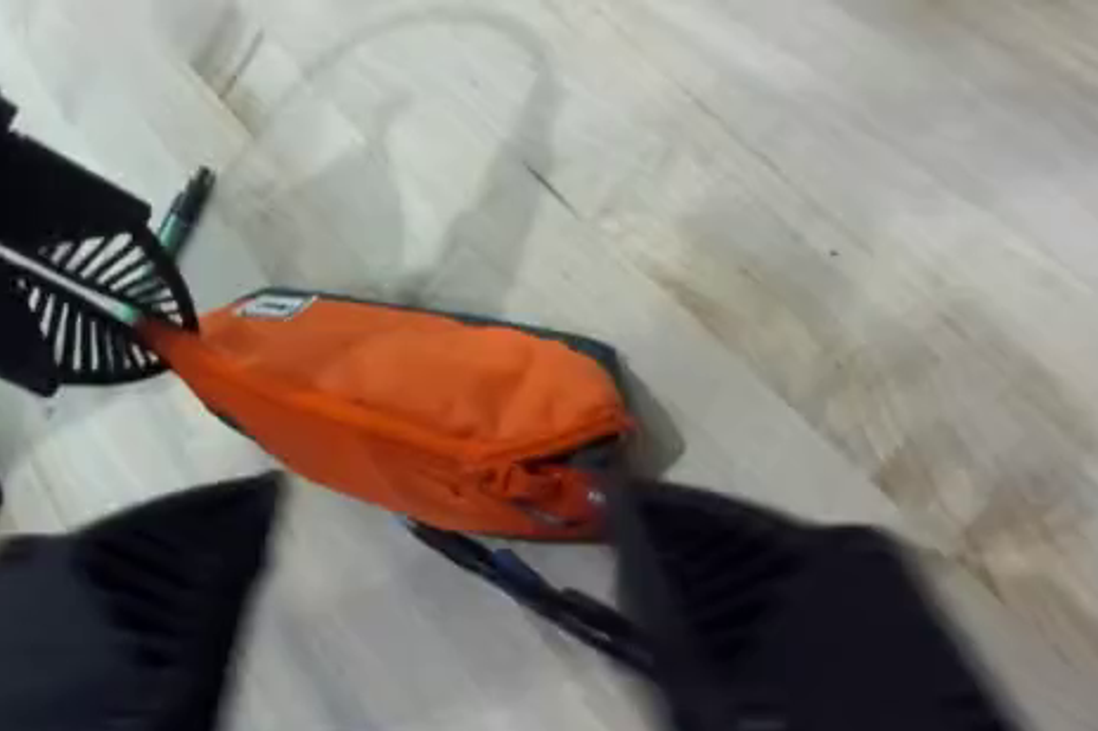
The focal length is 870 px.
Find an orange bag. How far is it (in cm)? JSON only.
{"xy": [438, 412], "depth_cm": 30.7}
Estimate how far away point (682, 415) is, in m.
0.346
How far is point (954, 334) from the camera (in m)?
0.300
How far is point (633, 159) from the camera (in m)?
0.370
